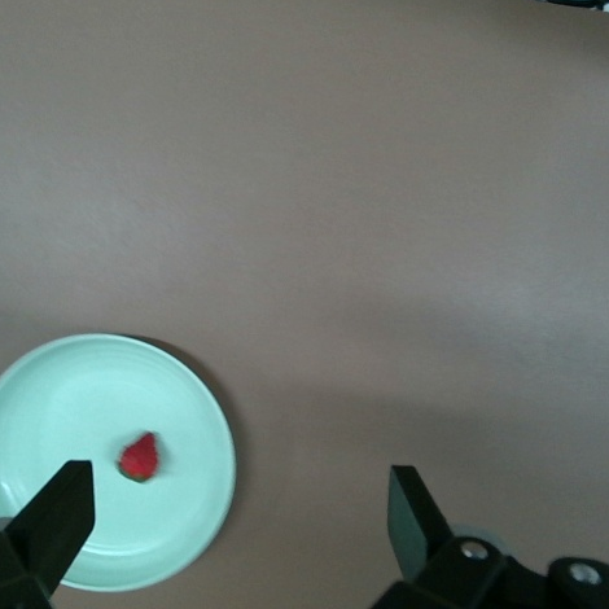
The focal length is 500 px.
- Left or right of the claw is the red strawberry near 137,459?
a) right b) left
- b) left
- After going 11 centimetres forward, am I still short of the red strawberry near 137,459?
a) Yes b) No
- a) Yes
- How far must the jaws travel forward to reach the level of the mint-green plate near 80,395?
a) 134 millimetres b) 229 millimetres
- b) 229 millimetres
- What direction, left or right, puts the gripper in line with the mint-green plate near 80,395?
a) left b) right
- a) left
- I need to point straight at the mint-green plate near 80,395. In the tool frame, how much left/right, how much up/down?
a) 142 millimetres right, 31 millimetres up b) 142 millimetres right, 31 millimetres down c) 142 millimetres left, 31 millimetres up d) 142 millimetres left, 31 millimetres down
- d) 142 millimetres left, 31 millimetres down
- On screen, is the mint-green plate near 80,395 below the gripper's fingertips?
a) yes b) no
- b) no
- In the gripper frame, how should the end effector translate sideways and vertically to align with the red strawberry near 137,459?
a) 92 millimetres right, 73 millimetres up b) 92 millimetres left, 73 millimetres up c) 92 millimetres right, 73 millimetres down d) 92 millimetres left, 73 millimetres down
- d) 92 millimetres left, 73 millimetres down
